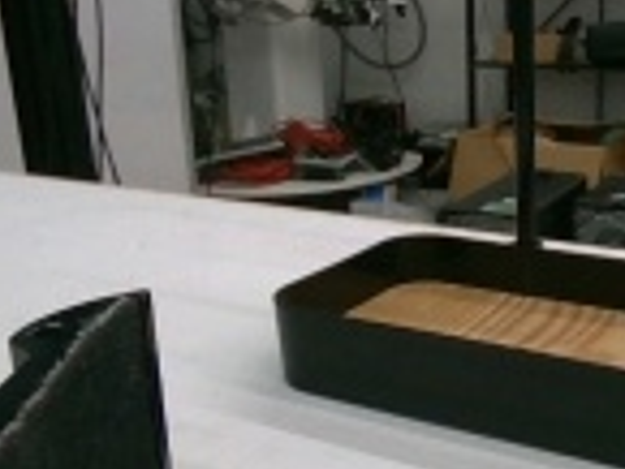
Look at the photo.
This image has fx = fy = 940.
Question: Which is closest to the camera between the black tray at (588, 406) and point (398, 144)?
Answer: The black tray at (588, 406)

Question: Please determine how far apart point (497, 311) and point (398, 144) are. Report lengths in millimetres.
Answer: Approx. 3117 millimetres

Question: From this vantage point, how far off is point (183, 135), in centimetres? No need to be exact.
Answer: Approx. 272 centimetres

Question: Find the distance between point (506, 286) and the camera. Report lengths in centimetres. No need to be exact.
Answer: Approx. 36 centimetres

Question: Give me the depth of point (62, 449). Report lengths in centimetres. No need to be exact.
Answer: Approx. 8 centimetres

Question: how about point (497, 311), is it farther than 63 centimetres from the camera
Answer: No

